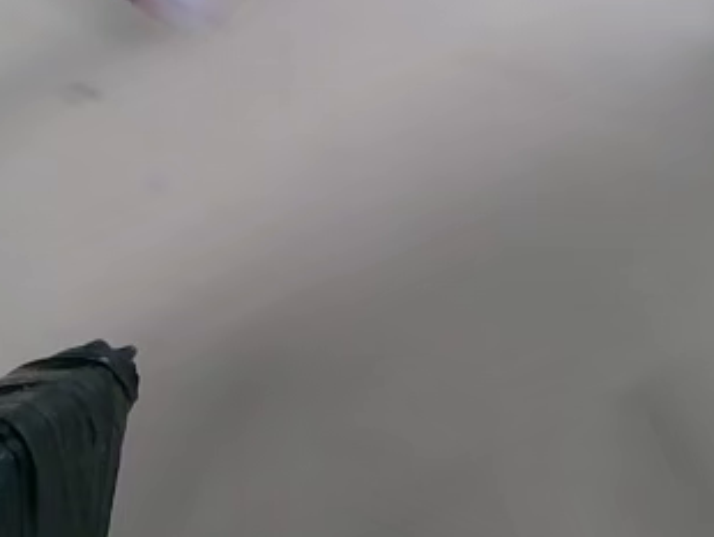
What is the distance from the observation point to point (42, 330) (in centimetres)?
15.3

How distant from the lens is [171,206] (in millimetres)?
181

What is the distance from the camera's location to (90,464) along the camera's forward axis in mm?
87

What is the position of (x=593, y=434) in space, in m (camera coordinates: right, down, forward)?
(0.033, 0.023, 0.125)

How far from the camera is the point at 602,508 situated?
0.381ft

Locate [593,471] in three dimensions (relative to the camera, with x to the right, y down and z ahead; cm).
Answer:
(3.2, 2.7, 12.1)

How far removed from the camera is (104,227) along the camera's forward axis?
17.7cm

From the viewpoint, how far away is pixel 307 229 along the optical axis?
173mm

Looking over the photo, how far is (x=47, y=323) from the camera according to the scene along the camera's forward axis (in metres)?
0.154

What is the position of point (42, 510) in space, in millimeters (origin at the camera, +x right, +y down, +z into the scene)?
(-25, 20, 72)

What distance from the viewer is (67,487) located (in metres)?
0.079

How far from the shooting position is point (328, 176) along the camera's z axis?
7.38 inches
